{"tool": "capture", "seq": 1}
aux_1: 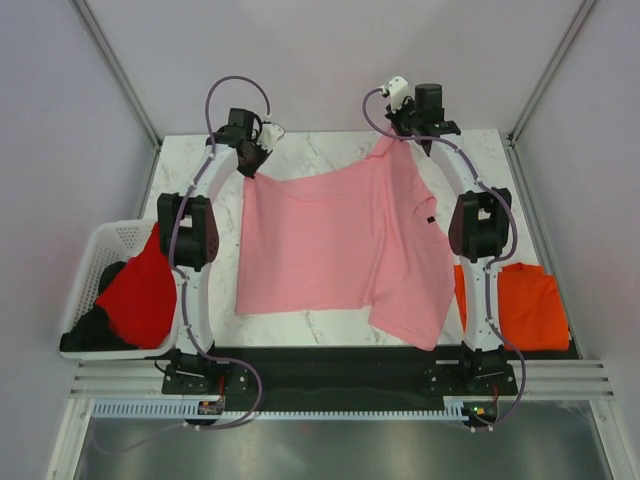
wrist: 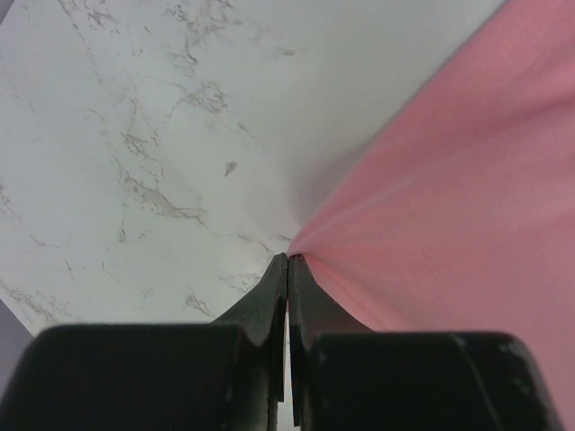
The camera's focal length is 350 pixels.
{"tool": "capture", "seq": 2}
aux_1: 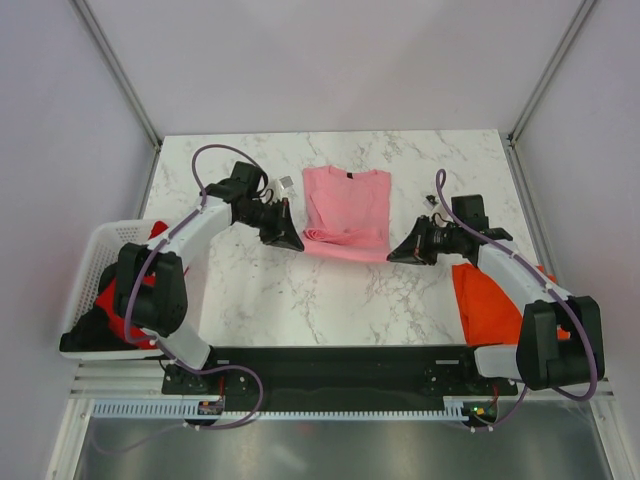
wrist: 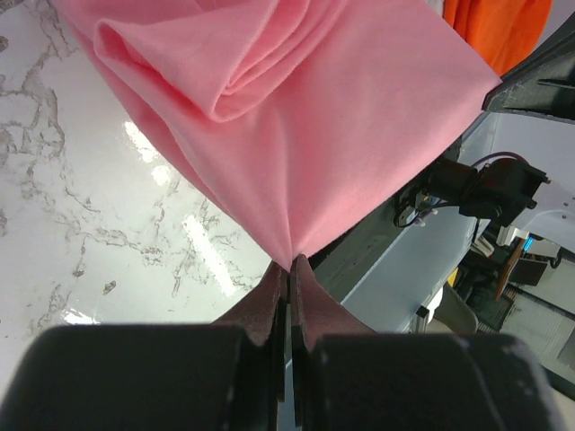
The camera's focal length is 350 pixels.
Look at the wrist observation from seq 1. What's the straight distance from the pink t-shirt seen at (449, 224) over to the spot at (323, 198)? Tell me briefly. Straight line: 7.3 cm.
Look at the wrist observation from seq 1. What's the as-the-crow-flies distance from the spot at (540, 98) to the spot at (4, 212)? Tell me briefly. Looks like 39.1 cm.
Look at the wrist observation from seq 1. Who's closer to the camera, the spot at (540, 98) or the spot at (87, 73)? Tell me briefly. Looks like the spot at (540, 98).
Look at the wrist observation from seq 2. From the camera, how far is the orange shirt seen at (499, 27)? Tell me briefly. 46.8 cm from the camera.
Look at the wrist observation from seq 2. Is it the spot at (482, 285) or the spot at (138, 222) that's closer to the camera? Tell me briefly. Looks like the spot at (138, 222).
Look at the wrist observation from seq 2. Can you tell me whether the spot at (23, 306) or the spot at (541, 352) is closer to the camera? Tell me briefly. The spot at (23, 306) is in front.
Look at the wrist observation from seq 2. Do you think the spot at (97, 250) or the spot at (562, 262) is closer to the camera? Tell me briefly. I'd say the spot at (97, 250).
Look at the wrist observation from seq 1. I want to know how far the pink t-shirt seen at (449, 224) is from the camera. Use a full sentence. The camera is 20.1 cm from the pink t-shirt seen at (449, 224).
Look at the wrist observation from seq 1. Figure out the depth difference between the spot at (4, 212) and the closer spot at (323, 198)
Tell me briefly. 8.5 cm behind.
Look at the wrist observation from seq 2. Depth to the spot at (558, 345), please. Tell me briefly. That's 366.9 cm.
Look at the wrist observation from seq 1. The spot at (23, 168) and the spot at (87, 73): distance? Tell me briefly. Approximately 10.5 cm.
